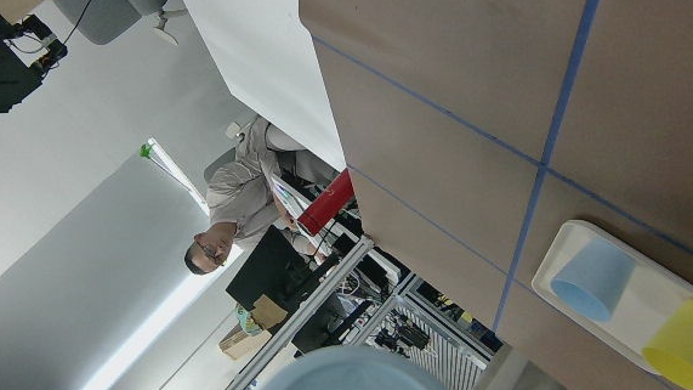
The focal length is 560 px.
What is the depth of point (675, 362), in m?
0.638
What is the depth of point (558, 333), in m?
1.056
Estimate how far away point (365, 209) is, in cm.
137.7
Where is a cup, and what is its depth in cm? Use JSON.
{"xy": [589, 284], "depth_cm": 66.0}
